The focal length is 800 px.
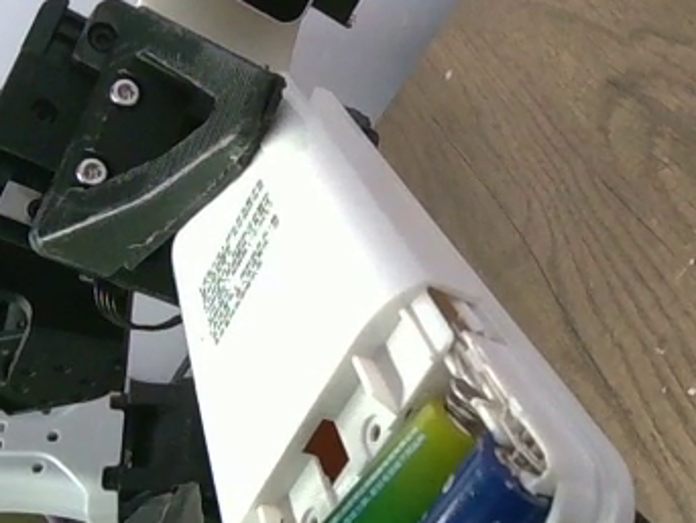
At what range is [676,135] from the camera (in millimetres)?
380

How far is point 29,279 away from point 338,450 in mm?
238

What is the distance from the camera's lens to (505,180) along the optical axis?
0.488 metres

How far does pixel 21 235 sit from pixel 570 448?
177mm

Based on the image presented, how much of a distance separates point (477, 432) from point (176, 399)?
0.426 m

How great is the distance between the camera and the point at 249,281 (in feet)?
0.442

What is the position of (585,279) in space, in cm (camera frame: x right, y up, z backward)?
(12.4, -1.0, -40.5)

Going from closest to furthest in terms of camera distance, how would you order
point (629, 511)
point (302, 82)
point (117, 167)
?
point (629, 511) < point (117, 167) < point (302, 82)

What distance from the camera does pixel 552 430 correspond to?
0.079 metres

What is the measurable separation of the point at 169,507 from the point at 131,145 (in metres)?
0.123

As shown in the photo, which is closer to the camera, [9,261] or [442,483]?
[442,483]

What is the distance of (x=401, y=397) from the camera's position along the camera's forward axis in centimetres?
9.5

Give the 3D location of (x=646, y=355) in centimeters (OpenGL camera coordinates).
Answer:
(13.8, -4.3, -35.8)

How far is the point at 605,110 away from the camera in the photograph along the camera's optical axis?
0.428 meters

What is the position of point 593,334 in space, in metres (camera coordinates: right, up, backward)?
(0.123, -0.037, -0.388)

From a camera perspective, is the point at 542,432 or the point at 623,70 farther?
the point at 623,70

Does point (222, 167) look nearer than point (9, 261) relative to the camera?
Yes

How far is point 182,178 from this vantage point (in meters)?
0.161

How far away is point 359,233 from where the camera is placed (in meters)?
0.112

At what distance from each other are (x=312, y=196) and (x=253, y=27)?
125 millimetres

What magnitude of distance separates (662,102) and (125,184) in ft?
1.011

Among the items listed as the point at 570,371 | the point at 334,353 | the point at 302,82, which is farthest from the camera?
the point at 302,82

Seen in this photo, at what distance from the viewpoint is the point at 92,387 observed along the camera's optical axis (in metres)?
0.348
